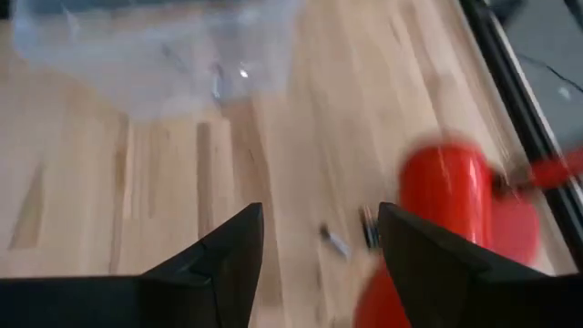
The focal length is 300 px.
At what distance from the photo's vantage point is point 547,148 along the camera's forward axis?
352mm

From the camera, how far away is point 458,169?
7.10 inches

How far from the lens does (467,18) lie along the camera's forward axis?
0.435 meters

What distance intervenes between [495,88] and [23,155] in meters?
0.621

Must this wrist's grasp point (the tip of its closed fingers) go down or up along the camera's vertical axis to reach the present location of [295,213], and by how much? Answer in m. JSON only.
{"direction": "down", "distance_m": 0.038}

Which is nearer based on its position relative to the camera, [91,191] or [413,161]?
[413,161]

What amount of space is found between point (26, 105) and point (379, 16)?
0.513 metres

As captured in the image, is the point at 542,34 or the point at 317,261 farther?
the point at 542,34

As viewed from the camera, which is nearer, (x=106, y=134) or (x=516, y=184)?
(x=516, y=184)

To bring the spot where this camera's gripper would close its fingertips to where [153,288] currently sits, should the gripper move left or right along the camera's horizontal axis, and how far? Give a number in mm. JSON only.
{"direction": "left", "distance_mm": 29}

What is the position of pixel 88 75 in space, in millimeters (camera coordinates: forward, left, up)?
(282, 200, 86)

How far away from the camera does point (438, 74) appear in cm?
40.6

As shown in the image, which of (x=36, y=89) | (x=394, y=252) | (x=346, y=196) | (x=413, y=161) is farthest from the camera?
(x=36, y=89)

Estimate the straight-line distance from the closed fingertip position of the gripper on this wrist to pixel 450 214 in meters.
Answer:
0.104

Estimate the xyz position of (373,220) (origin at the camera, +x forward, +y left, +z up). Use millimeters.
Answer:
(337, -88, -63)

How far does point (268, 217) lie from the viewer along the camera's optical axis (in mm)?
340

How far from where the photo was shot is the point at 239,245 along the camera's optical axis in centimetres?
7.3

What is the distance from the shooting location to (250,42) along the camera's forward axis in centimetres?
35.2

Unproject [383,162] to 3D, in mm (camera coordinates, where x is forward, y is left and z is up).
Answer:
(362, -106, 2)

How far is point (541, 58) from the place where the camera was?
1458mm

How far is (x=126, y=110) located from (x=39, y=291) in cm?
38.4

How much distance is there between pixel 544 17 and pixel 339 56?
1.793m

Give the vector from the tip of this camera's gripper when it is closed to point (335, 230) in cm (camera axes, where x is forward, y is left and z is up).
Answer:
(22.5, -3.4, -5.7)

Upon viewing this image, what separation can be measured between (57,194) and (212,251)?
0.391 m

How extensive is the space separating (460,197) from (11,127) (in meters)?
0.521

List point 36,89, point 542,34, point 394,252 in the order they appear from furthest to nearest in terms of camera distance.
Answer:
1. point 542,34
2. point 36,89
3. point 394,252

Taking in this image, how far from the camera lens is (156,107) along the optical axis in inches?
14.86
